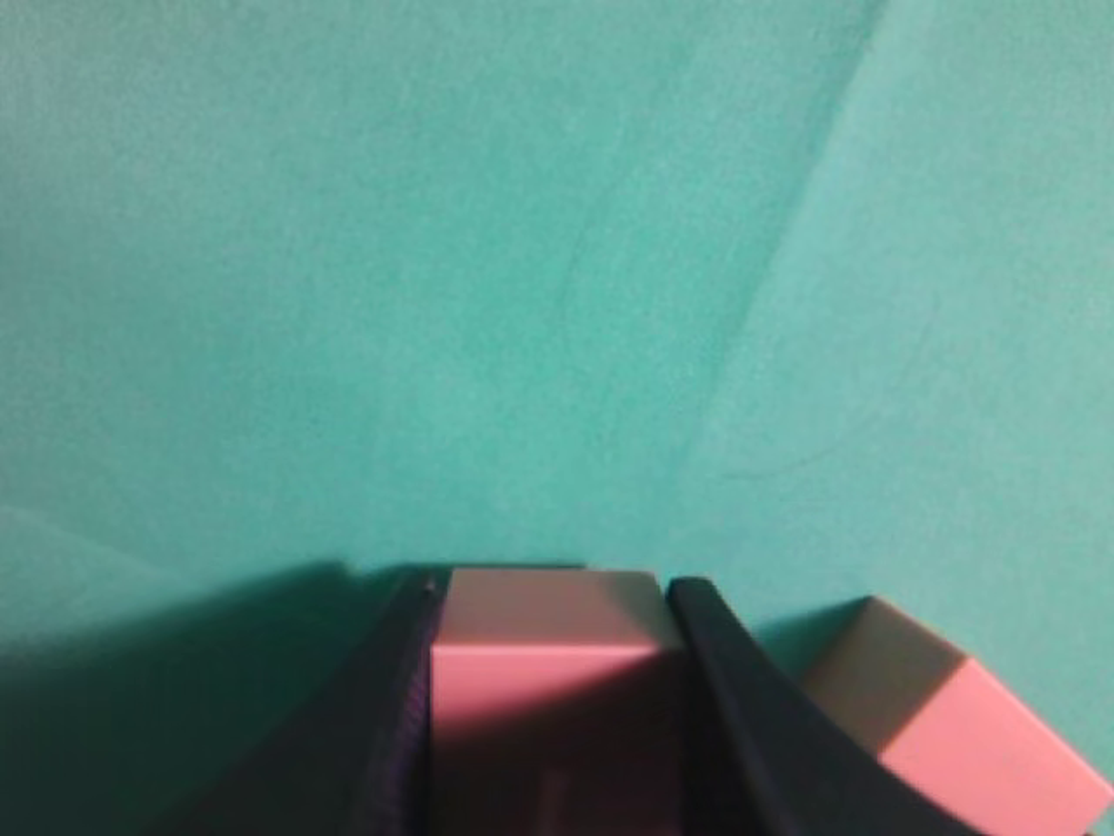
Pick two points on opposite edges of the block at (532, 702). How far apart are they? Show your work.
True span ≈ 2.9 cm
Edges: (432, 702), (679, 702)
Span in the image = 679 - 432 = 247 px
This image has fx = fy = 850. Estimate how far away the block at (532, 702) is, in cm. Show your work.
Distance = focal length · true span / span in the image = 850 · 2.9 / 247 = 10.0 cm
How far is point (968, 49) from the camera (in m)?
0.14
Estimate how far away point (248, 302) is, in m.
0.14
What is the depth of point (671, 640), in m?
0.10
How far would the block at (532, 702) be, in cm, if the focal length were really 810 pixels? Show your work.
Distance = focal length · true span / span in the image = 810 · 2.9 / 247 = 9.5 cm
